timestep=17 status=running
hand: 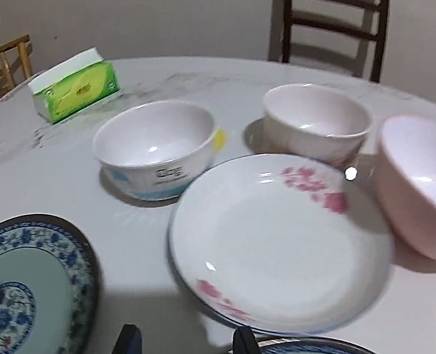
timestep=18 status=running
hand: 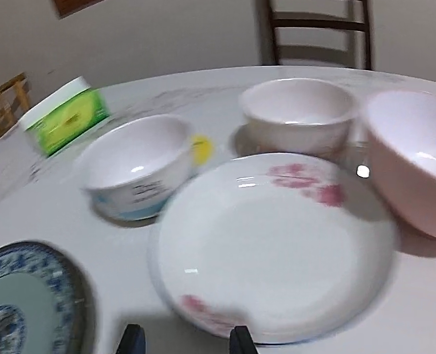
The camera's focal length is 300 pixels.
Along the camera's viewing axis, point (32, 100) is 138.9 centimeters out.
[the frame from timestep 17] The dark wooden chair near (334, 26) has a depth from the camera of 86.3 centimeters.
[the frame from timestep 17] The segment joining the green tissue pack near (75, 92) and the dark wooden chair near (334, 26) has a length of 82.4 centimeters.
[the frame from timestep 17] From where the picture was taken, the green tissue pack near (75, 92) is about 44.5 centimeters away.
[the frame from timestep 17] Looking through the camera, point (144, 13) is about 109.0 centimeters away.
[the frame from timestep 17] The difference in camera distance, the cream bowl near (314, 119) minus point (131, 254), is 11.1 centimeters.
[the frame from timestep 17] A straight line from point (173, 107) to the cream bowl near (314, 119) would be 16.4 centimeters long.
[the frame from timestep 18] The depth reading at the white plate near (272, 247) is 22.1 centimeters.
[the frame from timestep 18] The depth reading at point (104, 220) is 28.5 centimeters.
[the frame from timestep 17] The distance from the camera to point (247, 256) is 23.0 centimeters.
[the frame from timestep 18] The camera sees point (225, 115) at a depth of 41.6 centimeters.
